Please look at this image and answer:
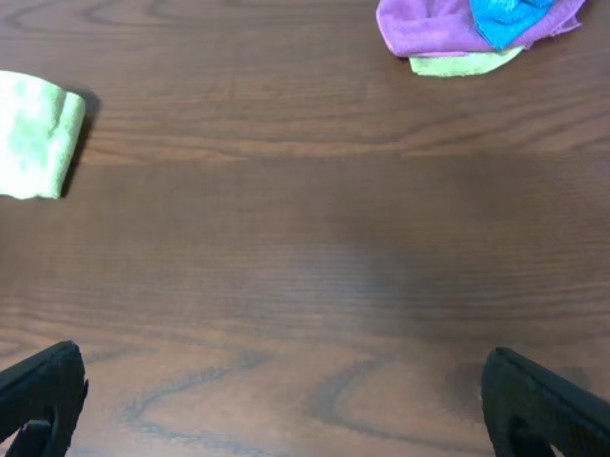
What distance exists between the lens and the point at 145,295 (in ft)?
1.089

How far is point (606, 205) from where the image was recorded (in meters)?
0.339

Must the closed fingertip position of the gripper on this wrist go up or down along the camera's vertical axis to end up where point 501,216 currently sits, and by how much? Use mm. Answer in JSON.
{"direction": "up", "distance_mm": 44}

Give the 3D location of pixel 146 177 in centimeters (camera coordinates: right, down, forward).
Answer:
(-15.2, -4.9, 38.6)

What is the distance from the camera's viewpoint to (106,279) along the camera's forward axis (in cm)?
34.0

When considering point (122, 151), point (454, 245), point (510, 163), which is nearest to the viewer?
point (454, 245)

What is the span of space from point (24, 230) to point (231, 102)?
23.6cm

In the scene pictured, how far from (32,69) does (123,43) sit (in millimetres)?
116

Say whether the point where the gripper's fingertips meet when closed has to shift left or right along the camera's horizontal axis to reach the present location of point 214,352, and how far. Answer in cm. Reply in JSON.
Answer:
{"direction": "left", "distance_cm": 6.2}

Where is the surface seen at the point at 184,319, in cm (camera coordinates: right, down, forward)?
(-9.5, 7.2, 32.0)

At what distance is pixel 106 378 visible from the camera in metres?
0.303

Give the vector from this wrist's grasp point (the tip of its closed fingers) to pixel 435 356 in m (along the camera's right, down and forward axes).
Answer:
(0.097, 0.055, 0.201)

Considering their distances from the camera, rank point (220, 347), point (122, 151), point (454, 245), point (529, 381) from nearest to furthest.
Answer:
point (529, 381)
point (220, 347)
point (454, 245)
point (122, 151)

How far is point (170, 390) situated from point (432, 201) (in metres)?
0.255

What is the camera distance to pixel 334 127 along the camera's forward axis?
0.396m

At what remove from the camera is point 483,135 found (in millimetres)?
378

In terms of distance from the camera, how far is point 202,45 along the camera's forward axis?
0.467 metres

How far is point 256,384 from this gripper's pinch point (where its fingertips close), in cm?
21.7

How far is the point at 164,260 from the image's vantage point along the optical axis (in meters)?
0.344

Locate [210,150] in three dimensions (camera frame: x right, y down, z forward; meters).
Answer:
(-0.092, -0.076, 0.395)

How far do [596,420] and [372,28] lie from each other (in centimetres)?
46.3

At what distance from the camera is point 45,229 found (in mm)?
369

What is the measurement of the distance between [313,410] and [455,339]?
0.369 feet

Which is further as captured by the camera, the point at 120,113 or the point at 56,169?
the point at 120,113

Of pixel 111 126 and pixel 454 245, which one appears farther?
pixel 111 126

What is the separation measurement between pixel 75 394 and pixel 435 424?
0.814 ft

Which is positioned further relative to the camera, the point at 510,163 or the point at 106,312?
the point at 510,163
